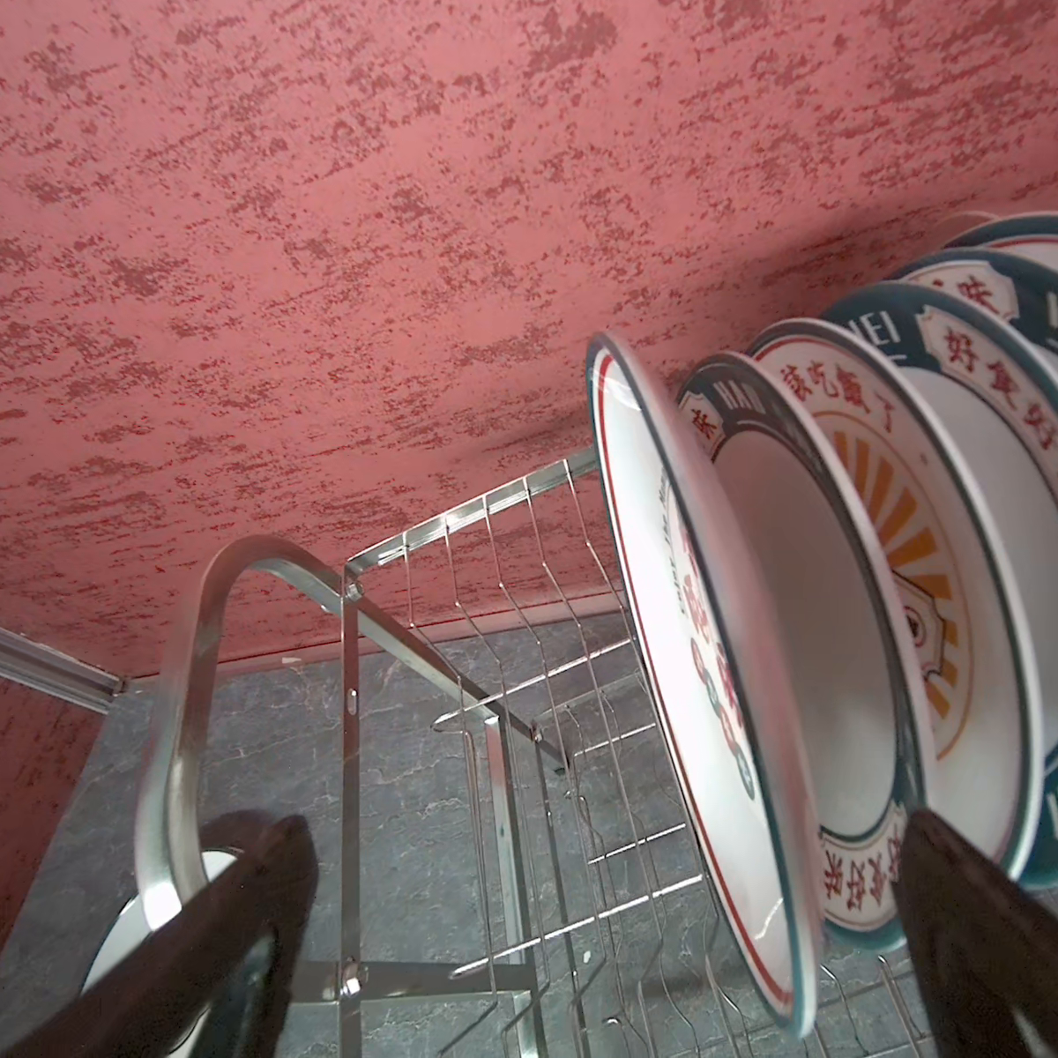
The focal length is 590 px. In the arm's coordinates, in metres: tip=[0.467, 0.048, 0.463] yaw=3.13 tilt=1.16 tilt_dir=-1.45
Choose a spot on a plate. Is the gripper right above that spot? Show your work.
Plate: pixel (686, 648)
Going straight down, the gripper lands at: (787, 995)
Error right in the image ≈ -0.003 m
Error up in the image ≈ 0.101 m
Image right, in the arm's axes = (cos(yaw), sin(yaw)) = (cos(3.13), sin(3.13)) = (-1.000, 0.012)
Image up, in the arm's axes = (-sin(yaw), cos(yaw)) = (-0.012, -1.000)
Move = error right * image right + error up * image up = -0.003 * (-1.000, 0.012) + 0.101 * (-0.012, -1.000) = (0.002, -0.101) m
Goal = tip + move = (0.467, 0.048) + (0.002, -0.101) = (0.469, -0.053) m
Distance to move = sqrt(0.002^2 + (-0.101)^2) = 0.101 m
Lined up (within 0.02 m)? 0.101 >= 0.02, so no
